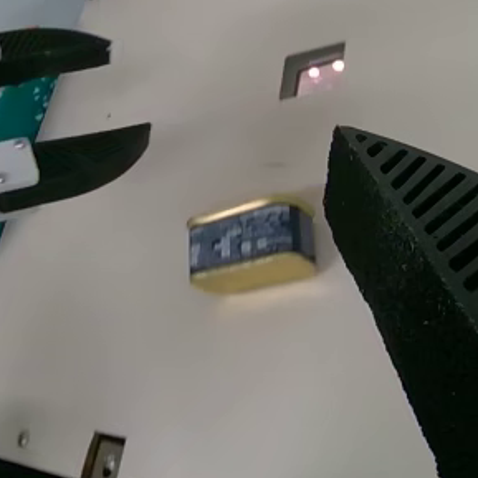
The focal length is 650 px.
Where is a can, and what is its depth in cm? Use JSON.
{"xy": [252, 243], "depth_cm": 47.8}
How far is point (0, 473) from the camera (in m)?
0.600
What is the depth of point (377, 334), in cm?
44.2
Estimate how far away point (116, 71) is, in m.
0.803
